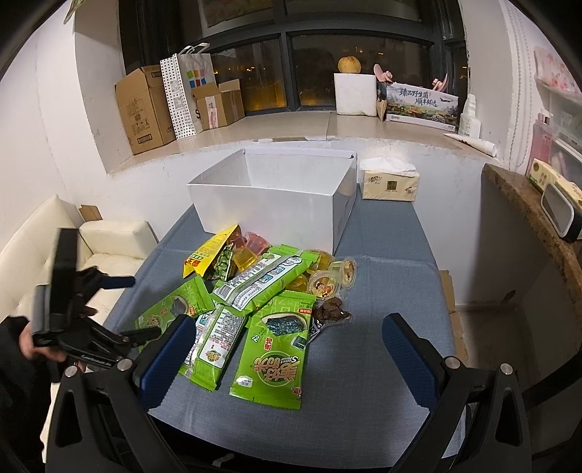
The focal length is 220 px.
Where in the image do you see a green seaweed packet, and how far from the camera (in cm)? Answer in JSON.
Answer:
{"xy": [275, 349], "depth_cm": 23.9}

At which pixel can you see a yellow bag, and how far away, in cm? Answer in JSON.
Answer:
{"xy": [209, 255], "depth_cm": 36.8}

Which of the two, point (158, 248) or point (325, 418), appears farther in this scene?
point (158, 248)

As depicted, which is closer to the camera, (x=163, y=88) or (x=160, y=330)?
(x=160, y=330)

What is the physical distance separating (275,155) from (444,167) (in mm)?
454

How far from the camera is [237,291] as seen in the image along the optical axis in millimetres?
276

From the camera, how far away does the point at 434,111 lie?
22.65 inches

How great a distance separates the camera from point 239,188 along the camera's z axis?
0.34 m

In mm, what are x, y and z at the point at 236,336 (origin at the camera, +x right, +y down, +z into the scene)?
(-64, 107, 261)

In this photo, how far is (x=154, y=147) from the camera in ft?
2.57

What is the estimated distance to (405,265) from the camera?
336 millimetres

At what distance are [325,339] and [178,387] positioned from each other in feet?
0.67

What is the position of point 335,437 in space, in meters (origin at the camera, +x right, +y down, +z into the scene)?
(0.051, 0.197, 0.172)

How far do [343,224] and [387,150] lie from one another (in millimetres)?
272

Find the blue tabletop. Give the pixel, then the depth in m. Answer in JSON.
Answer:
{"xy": [382, 291], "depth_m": 0.306}

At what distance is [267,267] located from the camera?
31.3cm

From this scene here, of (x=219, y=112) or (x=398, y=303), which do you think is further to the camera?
(x=219, y=112)

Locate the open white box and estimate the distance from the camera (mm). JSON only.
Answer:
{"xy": [276, 193], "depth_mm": 318}

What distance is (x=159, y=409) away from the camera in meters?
0.20

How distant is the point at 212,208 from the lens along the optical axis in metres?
0.40

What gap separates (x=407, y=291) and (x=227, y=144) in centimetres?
56.5
